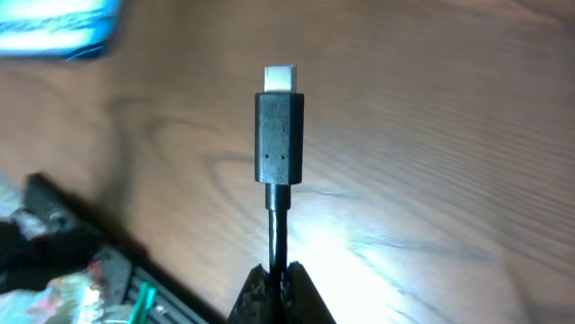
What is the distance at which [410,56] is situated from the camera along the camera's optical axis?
0.983 feet

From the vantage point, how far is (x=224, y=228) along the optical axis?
38.5 cm

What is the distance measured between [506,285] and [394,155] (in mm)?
133

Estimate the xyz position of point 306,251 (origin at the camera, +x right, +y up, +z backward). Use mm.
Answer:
(19, -92, -341)

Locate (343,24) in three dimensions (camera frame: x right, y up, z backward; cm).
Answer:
(5.3, 13.1, -32.4)

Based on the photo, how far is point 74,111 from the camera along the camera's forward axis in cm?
50.9

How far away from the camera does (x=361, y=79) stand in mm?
317

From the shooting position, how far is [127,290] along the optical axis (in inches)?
16.86

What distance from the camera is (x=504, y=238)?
0.270 m

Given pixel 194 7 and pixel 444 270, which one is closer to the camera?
pixel 444 270

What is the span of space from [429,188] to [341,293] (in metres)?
0.131

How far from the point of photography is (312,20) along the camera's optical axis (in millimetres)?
337

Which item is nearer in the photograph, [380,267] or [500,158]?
[500,158]

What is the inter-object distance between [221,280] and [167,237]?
96 millimetres

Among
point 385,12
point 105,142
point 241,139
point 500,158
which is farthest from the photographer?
point 105,142

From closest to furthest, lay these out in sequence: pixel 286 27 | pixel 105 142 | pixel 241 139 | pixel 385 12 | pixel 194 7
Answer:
pixel 385 12, pixel 286 27, pixel 241 139, pixel 194 7, pixel 105 142

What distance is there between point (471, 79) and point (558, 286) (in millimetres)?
169

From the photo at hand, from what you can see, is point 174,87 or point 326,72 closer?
point 326,72

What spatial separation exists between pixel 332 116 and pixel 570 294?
0.229 m

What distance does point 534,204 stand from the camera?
0.859 ft

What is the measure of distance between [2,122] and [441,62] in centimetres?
74.9

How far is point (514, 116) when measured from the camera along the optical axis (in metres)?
0.267

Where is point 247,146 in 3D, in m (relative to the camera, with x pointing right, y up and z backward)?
(-0.044, 0.017, -0.370)
